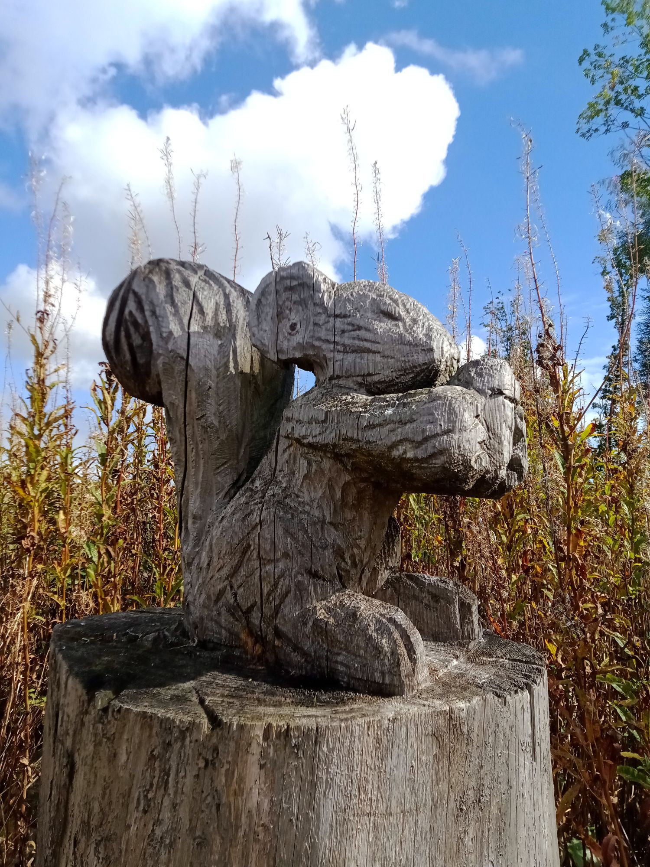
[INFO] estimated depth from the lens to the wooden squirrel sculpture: 61.2 centimetres
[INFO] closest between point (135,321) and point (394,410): Point (394,410)
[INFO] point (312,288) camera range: 61.8 centimetres
